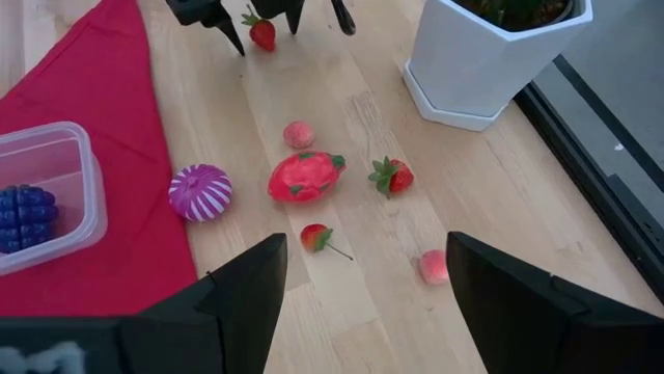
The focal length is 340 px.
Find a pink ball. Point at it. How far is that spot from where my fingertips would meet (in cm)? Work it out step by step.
Where the fingertips would meet: pixel (366, 246), depth ≈ 10.9 cm
Pink ball: pixel (298, 131), depth ≈ 34.9 cm
Ahead = object depth - fingertip depth = 34.9 - 10.9 = 24.0 cm
Right of the fingertips ≈ -4.7 cm
Down from the fingertips ≈ -7.8 cm
Straight-line distance = sqrt(ahead^2 + right^2 + down^2) = sqrt(24.0^2 + (-4.7)^2 + (-7.8)^2) = 25.7 cm
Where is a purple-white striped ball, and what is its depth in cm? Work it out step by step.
Location: (201, 190)
Edge pixels: (169, 192), (231, 192)
Apparent size = 231 - 169 = 62 px
Actual size ≈ 5.4 cm
Distance = focal length * actual size / apparent size = 340 * 5.4 / 62 = 29.6 cm
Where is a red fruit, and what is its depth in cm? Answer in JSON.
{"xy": [261, 31], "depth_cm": 39.9}
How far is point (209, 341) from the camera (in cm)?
5.5
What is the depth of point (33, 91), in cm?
37.8
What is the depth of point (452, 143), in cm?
37.5
